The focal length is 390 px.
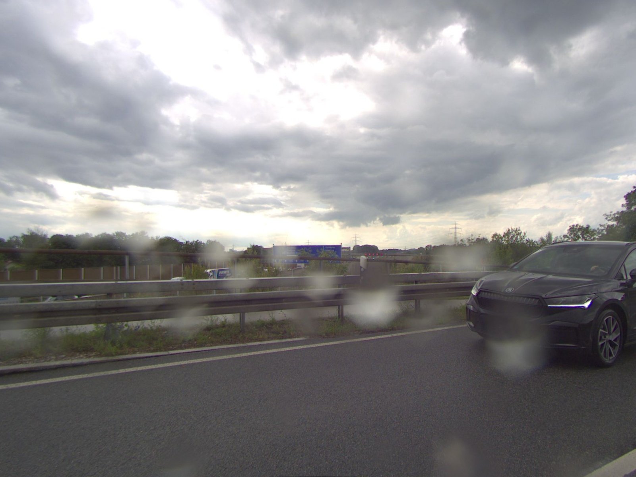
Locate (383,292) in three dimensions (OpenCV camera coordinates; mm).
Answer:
(1291, 1032, 7735)

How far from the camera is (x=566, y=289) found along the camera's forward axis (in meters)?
5.77

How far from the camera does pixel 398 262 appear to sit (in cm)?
1412

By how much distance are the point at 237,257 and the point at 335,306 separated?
4.74 metres

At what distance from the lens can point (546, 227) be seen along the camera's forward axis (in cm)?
5320

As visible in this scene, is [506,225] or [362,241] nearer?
[362,241]

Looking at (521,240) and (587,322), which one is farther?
(521,240)

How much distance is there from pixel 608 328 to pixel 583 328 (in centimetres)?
30

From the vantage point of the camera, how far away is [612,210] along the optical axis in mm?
65396

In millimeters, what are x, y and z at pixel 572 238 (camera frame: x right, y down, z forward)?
(37095, 37, 56895)

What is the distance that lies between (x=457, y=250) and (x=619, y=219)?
22.8 m

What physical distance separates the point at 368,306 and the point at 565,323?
3.69 m

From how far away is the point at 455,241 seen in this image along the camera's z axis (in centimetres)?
6123

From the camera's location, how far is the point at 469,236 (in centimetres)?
6147

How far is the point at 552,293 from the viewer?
5.90m

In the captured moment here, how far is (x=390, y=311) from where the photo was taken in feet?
26.8

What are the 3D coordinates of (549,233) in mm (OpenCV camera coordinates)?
(31743, -609, 53506)

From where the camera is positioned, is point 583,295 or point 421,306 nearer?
point 583,295

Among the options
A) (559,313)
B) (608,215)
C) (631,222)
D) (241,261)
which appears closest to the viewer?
(559,313)

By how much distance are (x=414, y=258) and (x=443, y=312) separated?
14.8ft

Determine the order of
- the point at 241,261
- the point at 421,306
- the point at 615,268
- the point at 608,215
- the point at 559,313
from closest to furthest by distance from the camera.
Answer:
the point at 559,313, the point at 615,268, the point at 421,306, the point at 241,261, the point at 608,215

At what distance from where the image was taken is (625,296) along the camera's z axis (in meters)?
5.51

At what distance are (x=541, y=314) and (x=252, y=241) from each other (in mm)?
8087
